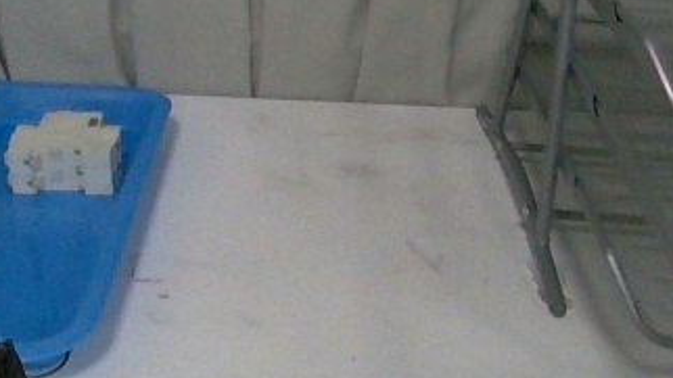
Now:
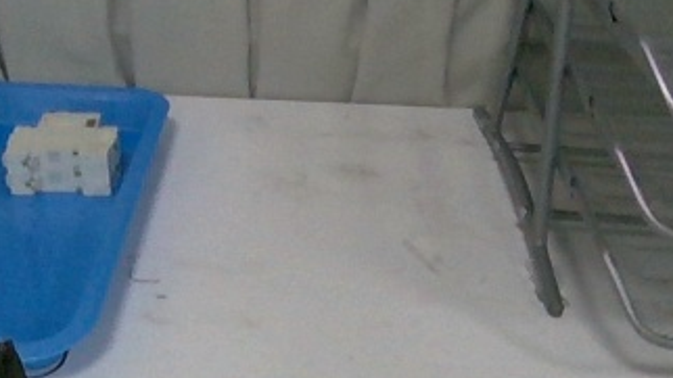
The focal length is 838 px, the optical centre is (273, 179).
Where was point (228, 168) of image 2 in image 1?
[231, 167]
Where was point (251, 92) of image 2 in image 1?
[254, 92]
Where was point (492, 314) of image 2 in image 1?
[494, 314]
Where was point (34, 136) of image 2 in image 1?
[36, 135]
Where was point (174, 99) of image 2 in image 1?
[176, 98]
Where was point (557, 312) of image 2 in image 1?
[560, 312]
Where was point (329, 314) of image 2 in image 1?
[331, 314]
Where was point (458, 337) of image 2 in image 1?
[461, 337]
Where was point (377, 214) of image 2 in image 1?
[379, 213]
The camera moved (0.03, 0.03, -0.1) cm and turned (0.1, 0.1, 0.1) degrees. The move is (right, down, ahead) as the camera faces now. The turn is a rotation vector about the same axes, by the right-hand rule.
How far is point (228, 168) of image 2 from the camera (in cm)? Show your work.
Match in image 1: (231, 167)
Lens distortion: small
Corrected for the turn = (231, 167) rotated by (-0.1, -0.1, -0.1) degrees = (230, 169)
Shift in x = 230 - 228 = 2 px, too small to triangulate
Depth by eye ≈ 65.2 cm
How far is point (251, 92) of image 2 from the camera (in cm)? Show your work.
Match in image 1: (254, 92)
Lens distortion: small
Corrected for the turn = (254, 92) rotated by (-0.1, -0.1, -0.1) degrees = (252, 94)
Shift in y = 94 - 92 = 2 px, too small to triangulate
Depth by eye ≈ 75.1 cm
